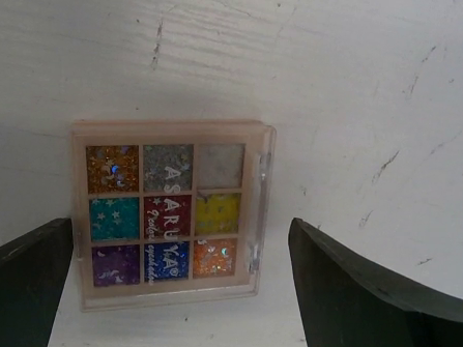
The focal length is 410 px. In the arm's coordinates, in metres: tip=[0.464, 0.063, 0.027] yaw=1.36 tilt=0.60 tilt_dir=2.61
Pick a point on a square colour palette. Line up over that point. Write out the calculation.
Square colour palette: at (166, 214)
Going straight down, the gripper lands at: (178, 225)
Gap right in the picture: about -0.005 m
Gap up in the picture: about 0.004 m
Picture right, in the arm's axes = (cos(yaw), sin(yaw)) = (cos(1.36), sin(1.36)) = (0.209, 0.978)
Picture up, in the arm's axes = (-sin(yaw), cos(yaw)) = (-0.978, 0.209)
Move = gap right * picture right + gap up * picture up = -0.005 * (0.209, 0.978) + 0.004 * (-0.978, 0.209) = (-0.005, -0.004) m
New position = tip + move = (0.464, 0.063) + (-0.005, -0.004) = (0.459, 0.059) m
Distance to move = sqrt((-0.005)^2 + (-0.004)^2) = 0.006 m
Lined up already (within 0.02 m)? 0.006 < 0.02, so yes
